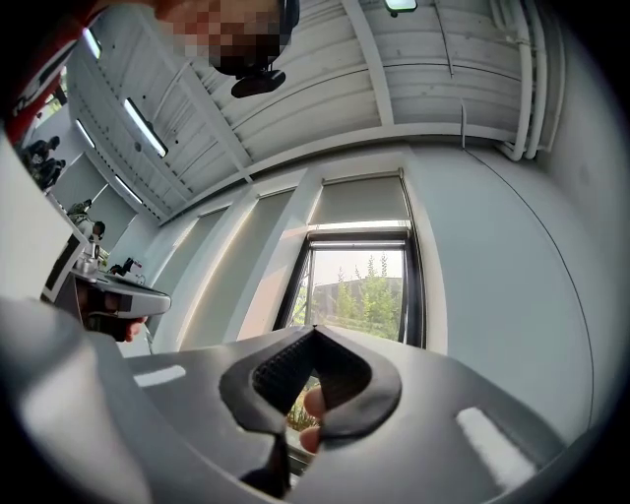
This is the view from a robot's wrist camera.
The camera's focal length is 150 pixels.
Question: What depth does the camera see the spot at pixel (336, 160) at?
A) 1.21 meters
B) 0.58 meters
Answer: A

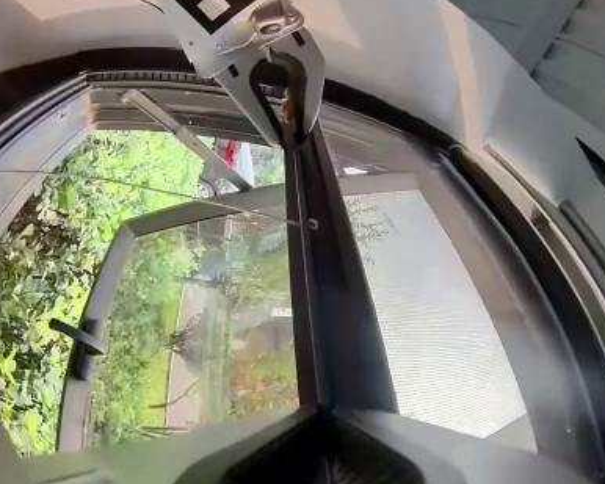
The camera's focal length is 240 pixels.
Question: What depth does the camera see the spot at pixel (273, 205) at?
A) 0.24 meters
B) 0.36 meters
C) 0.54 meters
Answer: C

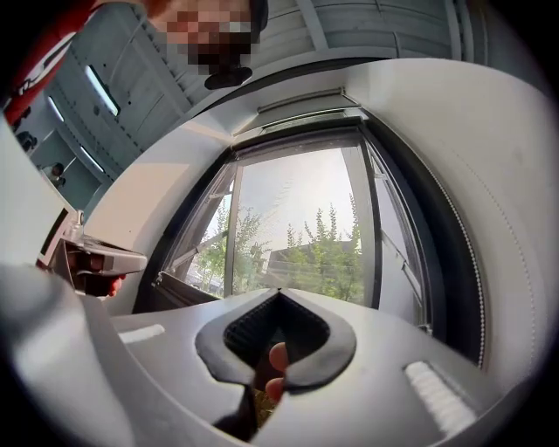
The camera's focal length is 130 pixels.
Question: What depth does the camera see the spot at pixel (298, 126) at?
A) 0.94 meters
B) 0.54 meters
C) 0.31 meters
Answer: B

